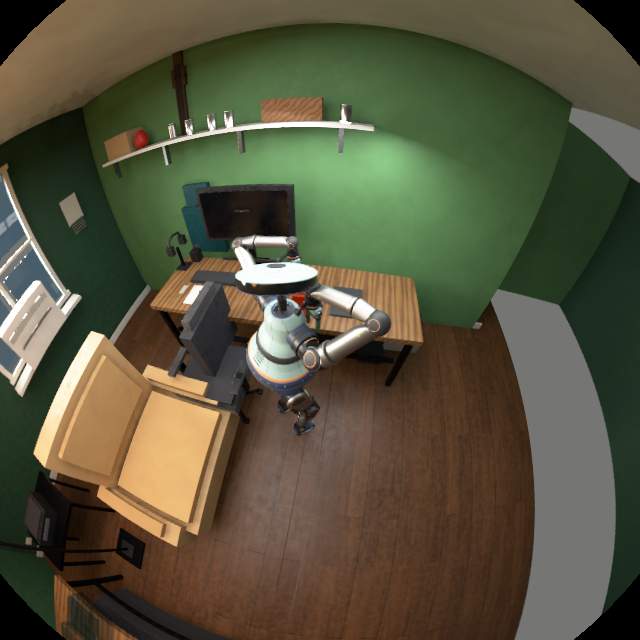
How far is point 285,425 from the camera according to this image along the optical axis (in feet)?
6.455

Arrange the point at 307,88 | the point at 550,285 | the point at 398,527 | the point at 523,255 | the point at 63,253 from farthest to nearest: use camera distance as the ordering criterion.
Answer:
the point at 550,285 → the point at 523,255 → the point at 63,253 → the point at 398,527 → the point at 307,88

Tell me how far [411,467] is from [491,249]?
6.841 ft

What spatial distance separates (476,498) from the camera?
1.448 m

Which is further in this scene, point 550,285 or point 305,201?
point 550,285

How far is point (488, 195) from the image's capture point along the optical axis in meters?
1.498

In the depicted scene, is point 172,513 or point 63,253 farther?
point 63,253

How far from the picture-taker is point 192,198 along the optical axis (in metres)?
1.879

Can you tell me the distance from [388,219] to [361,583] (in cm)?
296.0

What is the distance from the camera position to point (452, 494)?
4.962 feet

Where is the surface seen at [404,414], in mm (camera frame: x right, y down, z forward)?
(768, 859, 2035)

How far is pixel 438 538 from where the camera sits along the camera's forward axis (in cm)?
126.7

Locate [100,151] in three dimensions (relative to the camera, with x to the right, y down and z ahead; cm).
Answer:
(-237.0, -181.9, 143.0)

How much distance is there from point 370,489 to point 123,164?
3.831m

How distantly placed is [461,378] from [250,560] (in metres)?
2.596

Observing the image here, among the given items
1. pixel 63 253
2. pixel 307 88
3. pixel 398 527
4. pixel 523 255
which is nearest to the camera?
pixel 307 88

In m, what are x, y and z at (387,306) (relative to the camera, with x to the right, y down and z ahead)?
(0.517, -0.103, 1.834)

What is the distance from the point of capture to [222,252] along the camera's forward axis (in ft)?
7.910

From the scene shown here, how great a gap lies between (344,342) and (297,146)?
5.115 ft

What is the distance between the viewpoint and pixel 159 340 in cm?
248.6

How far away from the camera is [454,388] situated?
2.187m

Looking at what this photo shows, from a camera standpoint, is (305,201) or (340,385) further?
(340,385)

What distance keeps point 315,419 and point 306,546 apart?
1.109m
